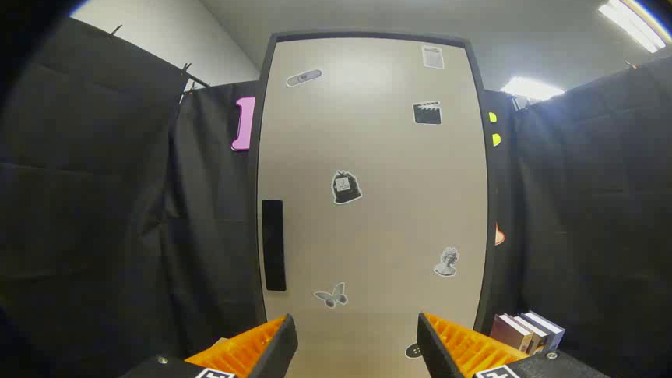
| distance between the spot at x=158, y=169 and the tall pale cabinet at x=371, y=216 | 1005 millimeters. |
| the spot at x=433, y=233 camera range | 298 millimeters. |
| camera range to the spot at x=310, y=314 | 297 millimeters. |
| pixel of the dark vertical handle | x=273, y=245 |
